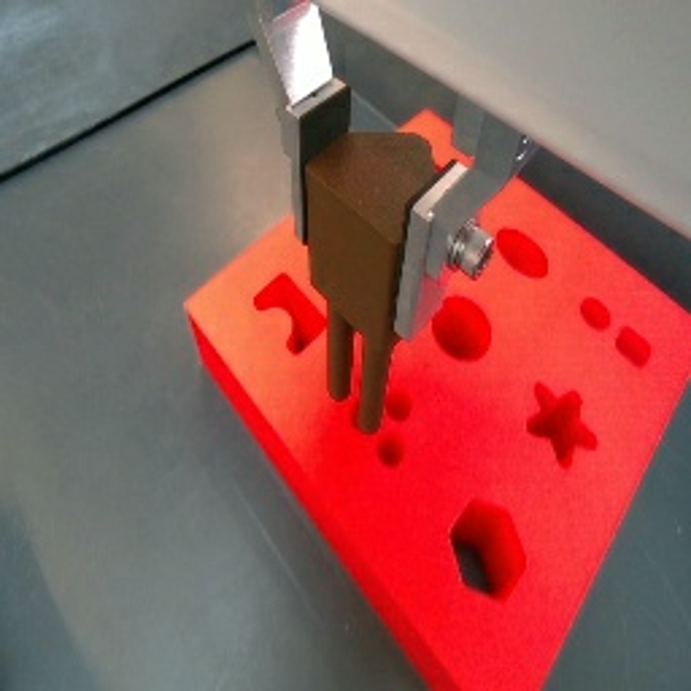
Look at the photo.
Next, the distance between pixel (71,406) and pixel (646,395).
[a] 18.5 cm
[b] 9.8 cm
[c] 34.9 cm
c
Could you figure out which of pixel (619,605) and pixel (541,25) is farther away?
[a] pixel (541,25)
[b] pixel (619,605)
b
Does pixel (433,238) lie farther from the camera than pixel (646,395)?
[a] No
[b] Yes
a
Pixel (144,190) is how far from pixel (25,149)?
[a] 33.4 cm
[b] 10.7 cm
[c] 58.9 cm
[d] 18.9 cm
b
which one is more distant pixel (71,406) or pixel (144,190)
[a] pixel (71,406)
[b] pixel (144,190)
b
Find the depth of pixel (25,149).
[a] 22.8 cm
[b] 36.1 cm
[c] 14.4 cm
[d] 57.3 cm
b
